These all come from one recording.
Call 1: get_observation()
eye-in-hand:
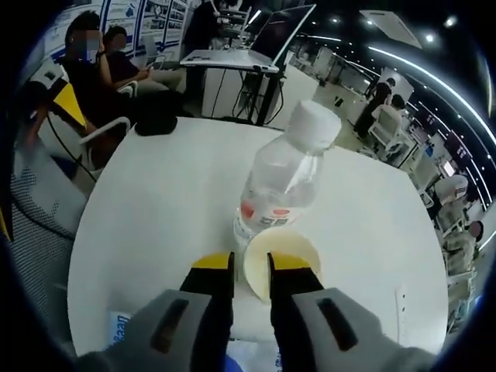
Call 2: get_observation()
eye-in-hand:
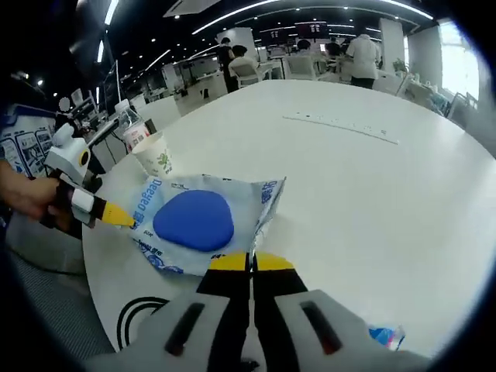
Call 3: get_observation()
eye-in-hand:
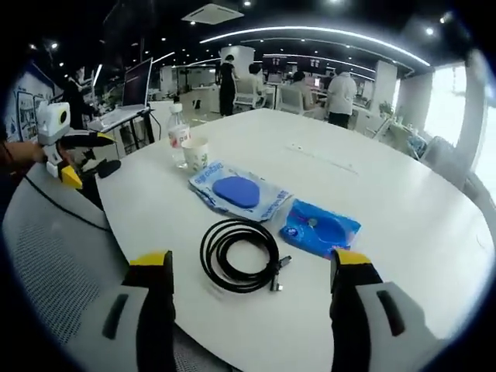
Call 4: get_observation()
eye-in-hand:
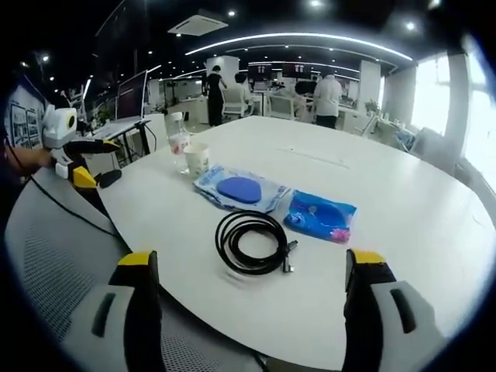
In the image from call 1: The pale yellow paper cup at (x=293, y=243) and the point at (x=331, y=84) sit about 5.7 m from each other.
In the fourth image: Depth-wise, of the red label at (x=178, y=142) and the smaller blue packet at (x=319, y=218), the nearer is the smaller blue packet.
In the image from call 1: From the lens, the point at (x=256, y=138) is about 0.4 m away.
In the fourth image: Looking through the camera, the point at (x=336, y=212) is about 0.3 m away.
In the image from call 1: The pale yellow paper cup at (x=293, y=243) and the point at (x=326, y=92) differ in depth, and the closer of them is the pale yellow paper cup at (x=293, y=243).
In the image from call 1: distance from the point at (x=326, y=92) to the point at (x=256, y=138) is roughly 5.0 m
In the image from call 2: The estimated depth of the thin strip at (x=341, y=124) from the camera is 0.3 m.
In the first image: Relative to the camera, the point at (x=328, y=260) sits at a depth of 0.2 m.
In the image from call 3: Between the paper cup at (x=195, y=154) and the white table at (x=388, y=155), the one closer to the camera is the paper cup.
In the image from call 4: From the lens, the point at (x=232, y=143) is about 0.7 m away.
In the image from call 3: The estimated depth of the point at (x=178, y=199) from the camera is 0.3 m.
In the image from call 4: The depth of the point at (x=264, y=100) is 3.4 m.
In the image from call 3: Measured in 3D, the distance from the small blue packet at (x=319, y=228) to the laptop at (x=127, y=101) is 1.0 m.
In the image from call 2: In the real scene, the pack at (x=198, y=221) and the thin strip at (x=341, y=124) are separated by 0.4 m, point to point.
